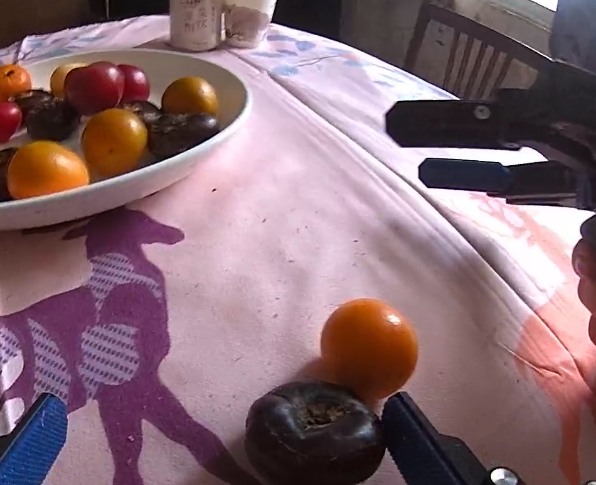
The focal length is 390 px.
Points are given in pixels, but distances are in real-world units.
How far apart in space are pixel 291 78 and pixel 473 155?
0.633 ft

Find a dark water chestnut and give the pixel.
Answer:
[314, 438]

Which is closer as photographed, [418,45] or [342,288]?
[342,288]

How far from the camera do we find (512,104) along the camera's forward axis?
0.11 meters

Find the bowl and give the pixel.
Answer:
(78,204)

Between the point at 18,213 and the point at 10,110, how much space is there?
142 millimetres

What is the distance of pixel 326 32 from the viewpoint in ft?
4.73

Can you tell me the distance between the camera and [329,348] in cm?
13.2

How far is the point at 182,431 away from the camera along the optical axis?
0.12 m

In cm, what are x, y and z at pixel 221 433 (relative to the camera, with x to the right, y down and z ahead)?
(-2.5, 6.5, 11.8)

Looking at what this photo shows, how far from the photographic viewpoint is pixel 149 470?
103mm

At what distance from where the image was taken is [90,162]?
180mm

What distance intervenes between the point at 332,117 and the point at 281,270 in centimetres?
18.7

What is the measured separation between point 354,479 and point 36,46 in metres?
0.61

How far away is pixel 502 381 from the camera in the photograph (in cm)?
15.3

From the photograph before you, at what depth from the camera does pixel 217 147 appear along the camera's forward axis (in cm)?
19.0

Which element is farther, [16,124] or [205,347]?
[16,124]

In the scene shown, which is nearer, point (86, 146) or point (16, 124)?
point (86, 146)

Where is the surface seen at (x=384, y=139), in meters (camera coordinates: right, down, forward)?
(0.073, -0.085, 0.306)
